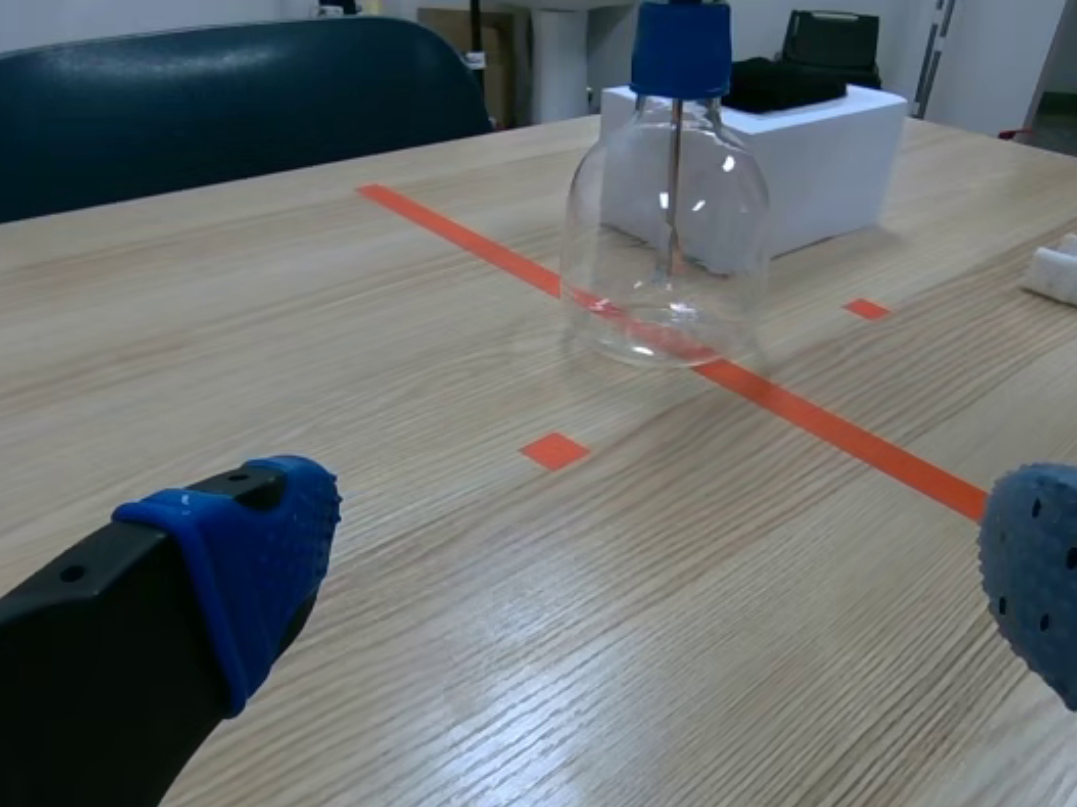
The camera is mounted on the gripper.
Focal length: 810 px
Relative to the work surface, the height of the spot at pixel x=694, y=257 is 5.7 centimetres.
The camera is 18.5 centimetres above the work surface.
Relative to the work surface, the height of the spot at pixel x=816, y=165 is 5.1 centimetres.
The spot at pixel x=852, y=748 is 0.0 centimetres above the work surface.
